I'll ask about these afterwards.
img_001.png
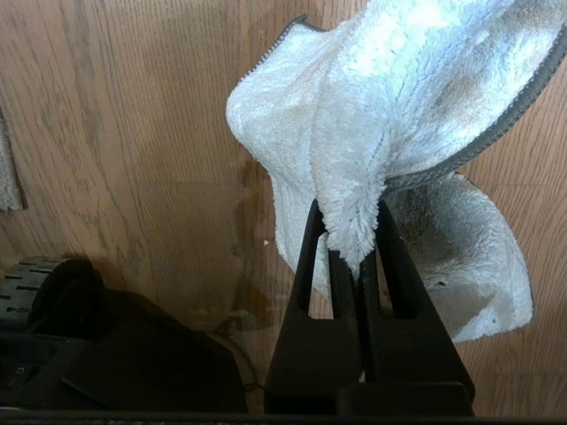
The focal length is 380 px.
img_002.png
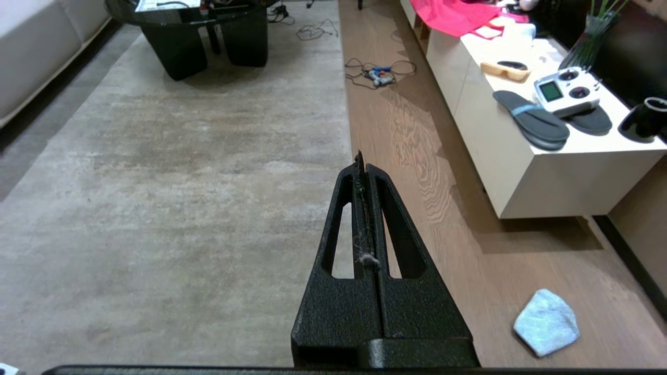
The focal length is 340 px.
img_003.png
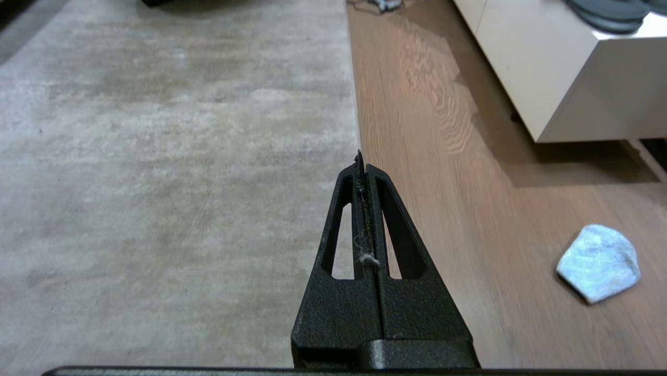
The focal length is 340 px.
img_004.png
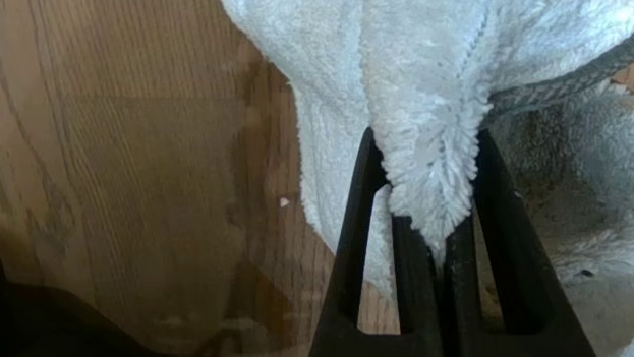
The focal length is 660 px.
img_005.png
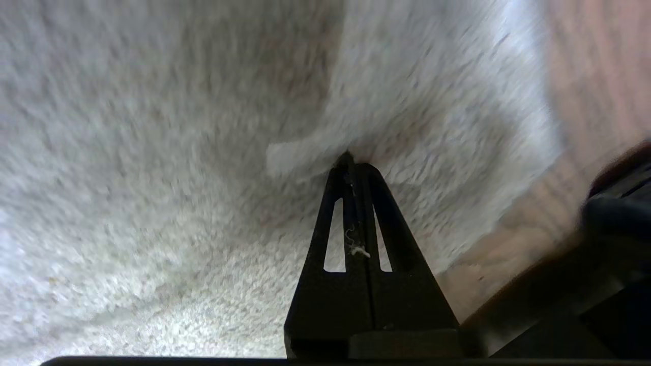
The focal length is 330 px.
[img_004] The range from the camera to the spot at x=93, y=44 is 46.0 cm.
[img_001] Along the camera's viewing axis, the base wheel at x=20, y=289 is 43.4 cm out.
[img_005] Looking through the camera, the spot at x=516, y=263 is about 25.2 cm away.
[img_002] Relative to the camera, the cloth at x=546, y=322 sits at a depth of 94.5 cm.
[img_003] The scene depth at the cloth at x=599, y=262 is 75.5 cm.
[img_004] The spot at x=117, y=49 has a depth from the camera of 45.9 cm.
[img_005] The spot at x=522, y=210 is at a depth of 20.8 cm.
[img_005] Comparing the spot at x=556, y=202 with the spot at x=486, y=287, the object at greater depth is the spot at x=486, y=287.
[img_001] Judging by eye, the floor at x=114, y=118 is 45.4 cm from the camera.
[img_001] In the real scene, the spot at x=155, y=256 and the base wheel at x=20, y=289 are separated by 14.6 cm, point to point.
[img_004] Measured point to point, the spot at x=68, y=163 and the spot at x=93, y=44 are 9.5 cm apart.
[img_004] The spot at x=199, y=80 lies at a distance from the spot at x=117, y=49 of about 5.9 cm.
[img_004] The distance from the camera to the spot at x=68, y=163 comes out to 50.1 cm.
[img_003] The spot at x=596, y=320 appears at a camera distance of 72.0 cm.
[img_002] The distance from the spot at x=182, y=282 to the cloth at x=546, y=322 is 110.5 cm.
